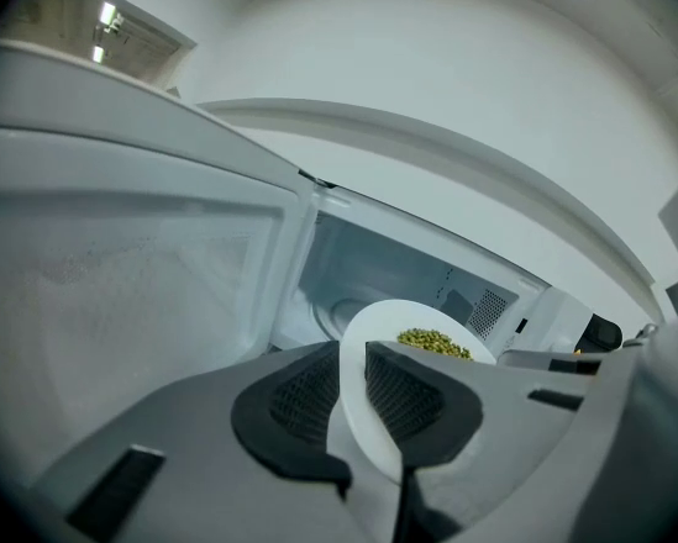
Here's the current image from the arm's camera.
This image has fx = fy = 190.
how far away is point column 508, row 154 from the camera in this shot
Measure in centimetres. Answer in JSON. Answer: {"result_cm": 51}
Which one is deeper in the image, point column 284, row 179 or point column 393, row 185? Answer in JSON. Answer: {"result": "point column 393, row 185"}
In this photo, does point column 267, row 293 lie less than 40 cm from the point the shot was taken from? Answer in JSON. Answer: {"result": true}
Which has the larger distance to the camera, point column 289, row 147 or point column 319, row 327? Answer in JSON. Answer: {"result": "point column 289, row 147"}
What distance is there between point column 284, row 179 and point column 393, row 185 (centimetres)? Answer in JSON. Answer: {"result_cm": 86}
